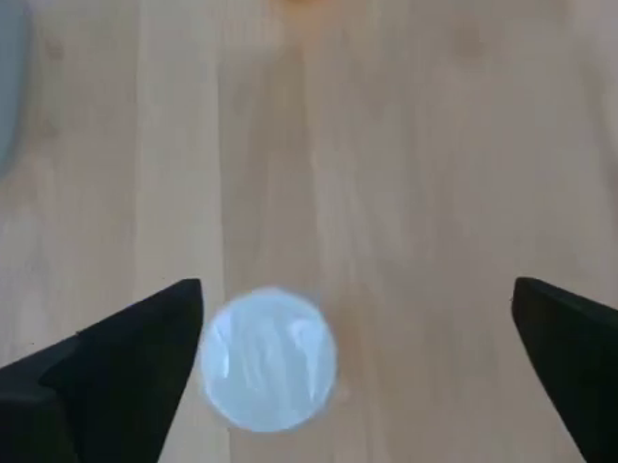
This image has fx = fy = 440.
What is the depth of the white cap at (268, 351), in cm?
13.6
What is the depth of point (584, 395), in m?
0.08
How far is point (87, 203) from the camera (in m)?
0.23
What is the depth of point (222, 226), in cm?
22.2
